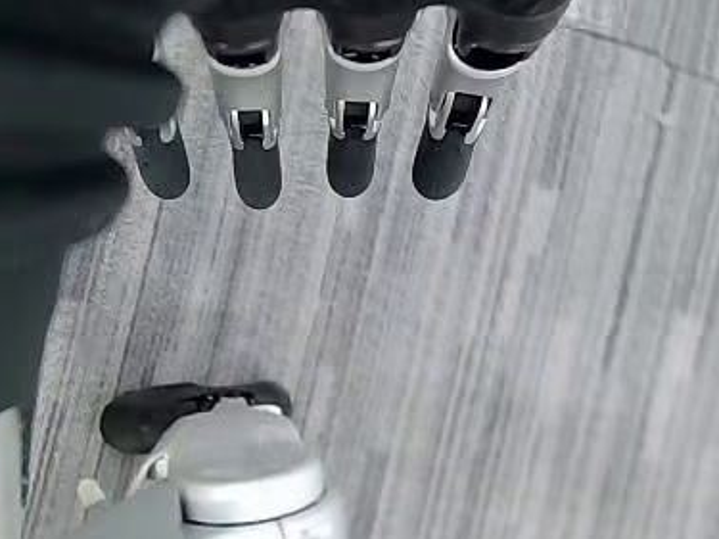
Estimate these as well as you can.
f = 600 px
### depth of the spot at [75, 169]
5.7 cm

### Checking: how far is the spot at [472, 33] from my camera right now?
12.3 cm

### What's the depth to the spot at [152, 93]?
6.7 cm

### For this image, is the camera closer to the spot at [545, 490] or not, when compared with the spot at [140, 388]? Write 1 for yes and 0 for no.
0

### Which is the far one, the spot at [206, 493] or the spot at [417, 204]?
The spot at [417, 204]

